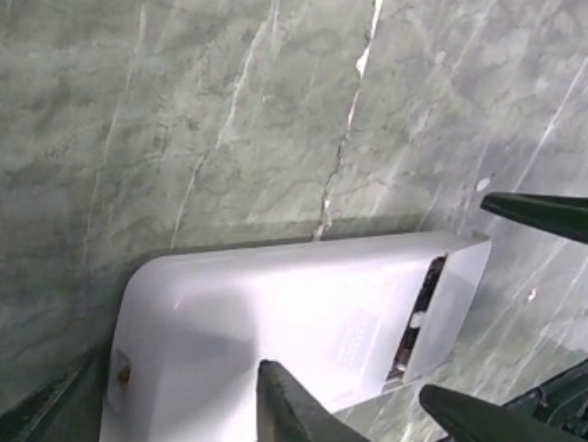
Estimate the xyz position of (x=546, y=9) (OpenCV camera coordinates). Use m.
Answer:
(0.079, -0.066, 0.228)

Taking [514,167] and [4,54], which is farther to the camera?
[514,167]

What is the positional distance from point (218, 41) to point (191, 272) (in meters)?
0.047

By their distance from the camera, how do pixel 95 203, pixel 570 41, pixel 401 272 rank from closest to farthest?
pixel 95 203, pixel 401 272, pixel 570 41

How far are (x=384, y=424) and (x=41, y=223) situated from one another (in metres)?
0.192

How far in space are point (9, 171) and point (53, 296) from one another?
0.029 m

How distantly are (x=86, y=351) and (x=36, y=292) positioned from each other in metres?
0.022

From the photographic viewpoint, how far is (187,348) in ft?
0.456

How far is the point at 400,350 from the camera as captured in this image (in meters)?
0.207

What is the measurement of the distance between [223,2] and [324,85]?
0.127 feet

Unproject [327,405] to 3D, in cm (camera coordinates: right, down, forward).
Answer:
(1.0, 5.3, 19.0)

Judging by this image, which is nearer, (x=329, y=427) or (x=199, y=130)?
(x=329, y=427)

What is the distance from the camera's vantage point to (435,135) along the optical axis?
211 mm

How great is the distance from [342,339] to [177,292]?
0.209 ft

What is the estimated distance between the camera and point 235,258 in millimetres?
151

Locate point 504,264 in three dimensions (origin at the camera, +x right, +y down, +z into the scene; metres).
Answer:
(0.087, 0.019, 0.290)

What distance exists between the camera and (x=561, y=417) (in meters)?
0.439

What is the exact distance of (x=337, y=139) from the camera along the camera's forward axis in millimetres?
177

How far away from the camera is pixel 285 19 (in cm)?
14.9

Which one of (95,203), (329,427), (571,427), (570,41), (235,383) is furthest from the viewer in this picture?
(571,427)

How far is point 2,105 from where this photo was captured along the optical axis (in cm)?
10.9

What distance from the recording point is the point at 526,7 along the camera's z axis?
219mm
